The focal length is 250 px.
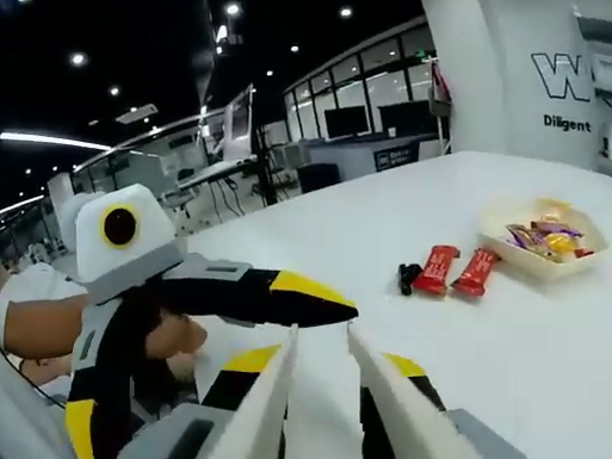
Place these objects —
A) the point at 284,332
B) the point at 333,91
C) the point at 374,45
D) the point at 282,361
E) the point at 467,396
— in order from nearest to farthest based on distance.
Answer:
the point at 282,361 < the point at 467,396 < the point at 284,332 < the point at 374,45 < the point at 333,91

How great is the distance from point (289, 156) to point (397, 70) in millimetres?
2434

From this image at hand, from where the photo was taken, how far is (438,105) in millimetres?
2076

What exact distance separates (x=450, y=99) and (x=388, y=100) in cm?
159.8

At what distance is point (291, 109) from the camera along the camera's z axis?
537.2cm

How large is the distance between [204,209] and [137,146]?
2.544m

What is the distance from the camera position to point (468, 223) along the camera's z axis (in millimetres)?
345

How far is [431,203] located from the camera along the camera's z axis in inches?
18.09

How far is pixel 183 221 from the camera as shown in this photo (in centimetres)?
351.4

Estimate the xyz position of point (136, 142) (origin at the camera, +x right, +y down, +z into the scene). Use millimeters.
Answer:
(-3578, -1839, 4191)

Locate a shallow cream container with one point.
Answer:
[544,236]

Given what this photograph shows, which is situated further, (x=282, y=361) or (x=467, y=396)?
(x=467, y=396)

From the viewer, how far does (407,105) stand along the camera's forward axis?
2717mm

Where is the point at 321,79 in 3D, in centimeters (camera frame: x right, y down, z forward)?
(28.1, -311.9, 455.0)

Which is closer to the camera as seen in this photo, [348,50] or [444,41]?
[444,41]

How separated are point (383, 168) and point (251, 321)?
2230 mm

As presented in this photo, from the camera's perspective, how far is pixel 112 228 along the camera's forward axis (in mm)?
126

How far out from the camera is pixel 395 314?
218 millimetres
